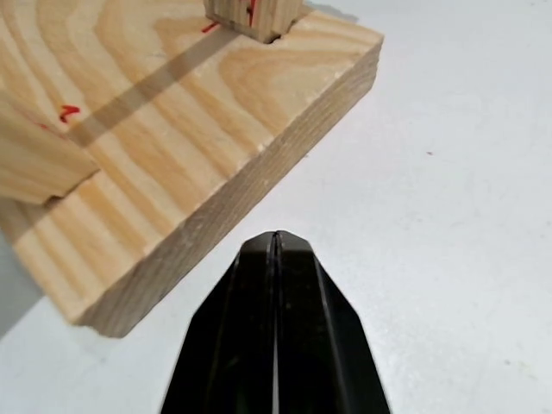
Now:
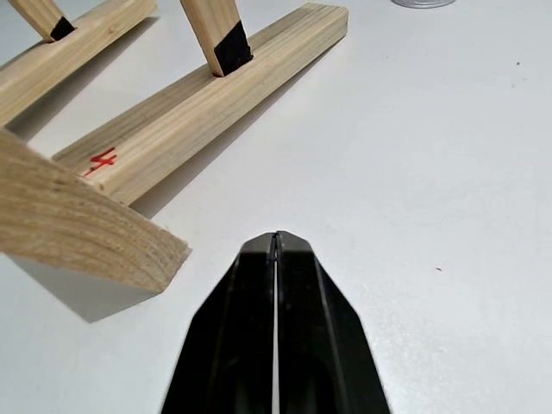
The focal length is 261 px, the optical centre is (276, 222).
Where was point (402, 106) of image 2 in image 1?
out of view
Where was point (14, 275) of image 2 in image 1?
out of view
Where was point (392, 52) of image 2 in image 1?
out of view
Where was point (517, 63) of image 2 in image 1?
out of view
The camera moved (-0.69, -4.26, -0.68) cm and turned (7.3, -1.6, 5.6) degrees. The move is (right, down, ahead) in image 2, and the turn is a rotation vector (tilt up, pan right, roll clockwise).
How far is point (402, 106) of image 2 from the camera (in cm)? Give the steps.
Match in image 1: out of view, so can't triangulate
Estimated depth ~ 15.6 cm
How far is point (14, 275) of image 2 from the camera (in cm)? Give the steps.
Match in image 1: out of view, so can't triangulate
Estimated depth ~ 13.1 cm
